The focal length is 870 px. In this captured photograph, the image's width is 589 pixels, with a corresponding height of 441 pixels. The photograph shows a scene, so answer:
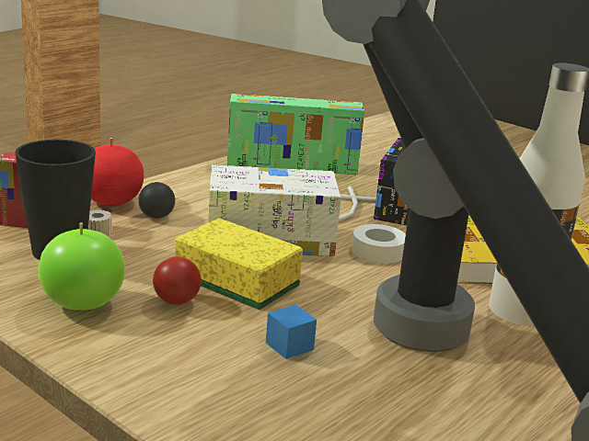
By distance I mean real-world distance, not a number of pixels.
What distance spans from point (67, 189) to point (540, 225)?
43.2 cm

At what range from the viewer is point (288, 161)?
3.633 ft

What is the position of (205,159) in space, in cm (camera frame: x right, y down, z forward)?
(-30.5, -21.0, 296.8)

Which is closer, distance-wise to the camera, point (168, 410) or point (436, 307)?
point (168, 410)

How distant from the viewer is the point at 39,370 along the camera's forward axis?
2.195 ft

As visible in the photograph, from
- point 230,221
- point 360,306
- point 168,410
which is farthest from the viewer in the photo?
point 230,221

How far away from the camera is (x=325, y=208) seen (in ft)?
2.84

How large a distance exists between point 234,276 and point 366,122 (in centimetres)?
61.6

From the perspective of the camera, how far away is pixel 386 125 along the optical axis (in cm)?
133.1

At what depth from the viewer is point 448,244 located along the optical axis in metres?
0.71

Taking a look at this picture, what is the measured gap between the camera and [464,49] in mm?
1413

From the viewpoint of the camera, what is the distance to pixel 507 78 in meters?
1.37

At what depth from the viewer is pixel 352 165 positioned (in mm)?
1112

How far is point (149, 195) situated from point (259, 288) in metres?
0.21

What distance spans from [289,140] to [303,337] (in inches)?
17.21

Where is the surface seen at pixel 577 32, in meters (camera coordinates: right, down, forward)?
(0.418, -0.278, 1.281)

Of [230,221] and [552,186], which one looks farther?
[230,221]
